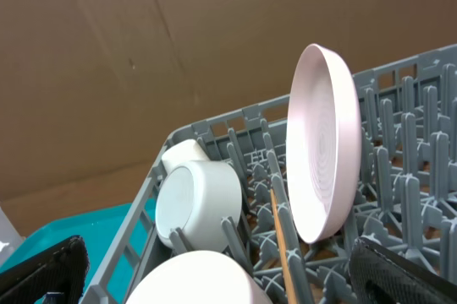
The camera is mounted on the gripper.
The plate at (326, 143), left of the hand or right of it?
right
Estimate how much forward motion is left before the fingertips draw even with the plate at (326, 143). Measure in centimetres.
about 19.2 centimetres
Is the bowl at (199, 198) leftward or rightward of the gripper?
left
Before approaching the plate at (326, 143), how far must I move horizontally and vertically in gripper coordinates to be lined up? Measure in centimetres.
right 11.2 centimetres, down 4.1 centimetres
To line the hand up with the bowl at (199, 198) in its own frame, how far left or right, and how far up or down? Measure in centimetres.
left 2.0 centimetres, down 8.8 centimetres
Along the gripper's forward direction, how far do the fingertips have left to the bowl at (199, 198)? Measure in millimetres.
about 160 millimetres
